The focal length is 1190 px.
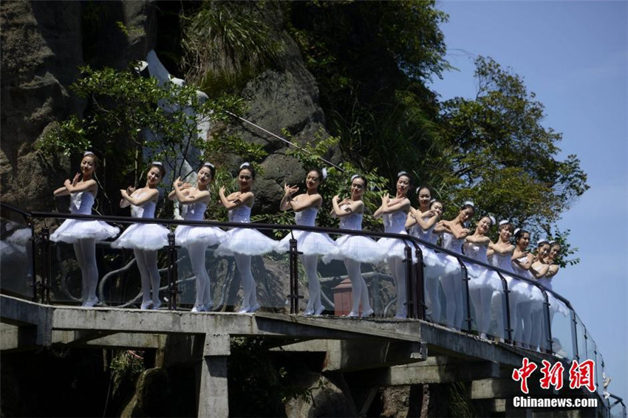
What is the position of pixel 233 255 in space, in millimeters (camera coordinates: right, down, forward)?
(-1092, 623, 16062)

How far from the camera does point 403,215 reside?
1702 cm

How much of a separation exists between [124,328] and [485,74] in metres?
18.2

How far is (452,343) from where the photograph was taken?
17.4 meters

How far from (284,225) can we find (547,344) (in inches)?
252

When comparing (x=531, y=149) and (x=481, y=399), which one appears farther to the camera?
(x=531, y=149)

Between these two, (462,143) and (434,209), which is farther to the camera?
(462,143)

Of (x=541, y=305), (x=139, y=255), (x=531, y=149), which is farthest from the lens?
(x=531, y=149)

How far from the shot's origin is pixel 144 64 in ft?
76.4

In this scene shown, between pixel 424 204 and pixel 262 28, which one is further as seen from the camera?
pixel 262 28

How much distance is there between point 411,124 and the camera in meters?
28.6

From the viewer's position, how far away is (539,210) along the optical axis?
27422 millimetres

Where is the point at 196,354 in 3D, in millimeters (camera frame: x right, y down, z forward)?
(-1624, 2011, 16406)

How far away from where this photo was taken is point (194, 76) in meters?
25.0

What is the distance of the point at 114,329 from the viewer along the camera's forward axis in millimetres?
15555

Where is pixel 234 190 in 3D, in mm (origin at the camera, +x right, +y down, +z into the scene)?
(-1474, -350, 22094)

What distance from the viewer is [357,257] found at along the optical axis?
16.4 m

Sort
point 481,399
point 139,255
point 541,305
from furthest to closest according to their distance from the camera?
point 481,399 → point 541,305 → point 139,255

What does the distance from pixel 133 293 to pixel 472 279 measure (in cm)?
536

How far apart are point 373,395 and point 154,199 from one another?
685 cm

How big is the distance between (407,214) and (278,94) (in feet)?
26.7

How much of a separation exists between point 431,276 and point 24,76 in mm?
8141

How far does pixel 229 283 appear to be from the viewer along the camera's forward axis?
16.1 m
